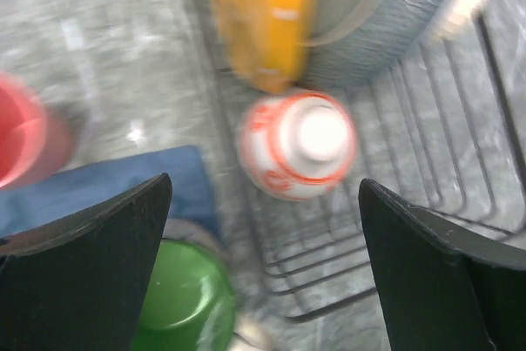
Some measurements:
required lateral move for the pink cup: left
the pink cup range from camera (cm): 21
